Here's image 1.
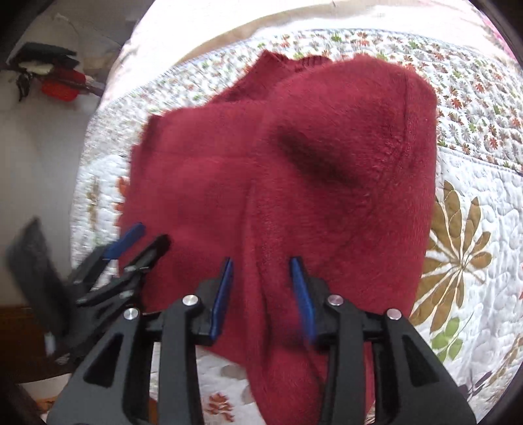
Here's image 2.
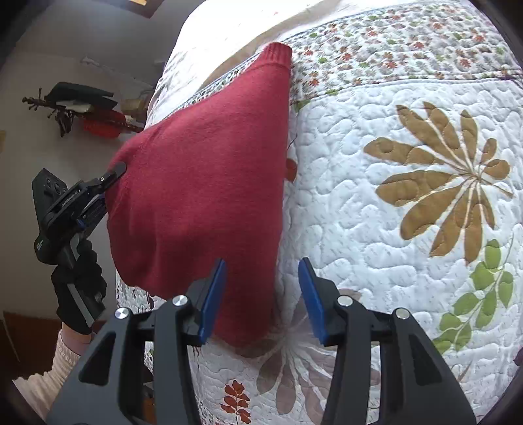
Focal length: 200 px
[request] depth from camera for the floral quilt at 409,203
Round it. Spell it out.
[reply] Twelve centimetres.
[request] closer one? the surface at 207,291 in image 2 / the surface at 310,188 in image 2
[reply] The surface at 207,291 in image 2.
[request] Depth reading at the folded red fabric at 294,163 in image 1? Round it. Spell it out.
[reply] Twelve centimetres.
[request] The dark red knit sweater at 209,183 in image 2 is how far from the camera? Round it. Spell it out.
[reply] Seventeen centimetres.
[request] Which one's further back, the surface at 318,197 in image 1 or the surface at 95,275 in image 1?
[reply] The surface at 95,275 in image 1.
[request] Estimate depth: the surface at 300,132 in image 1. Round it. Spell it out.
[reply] Eleven centimetres.
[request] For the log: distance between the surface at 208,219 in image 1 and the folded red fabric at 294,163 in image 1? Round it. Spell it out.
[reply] Ten centimetres.
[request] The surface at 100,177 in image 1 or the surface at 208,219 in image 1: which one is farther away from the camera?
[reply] The surface at 100,177 in image 1.
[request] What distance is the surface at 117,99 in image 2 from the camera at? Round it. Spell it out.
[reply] One hundred fifty-six centimetres.
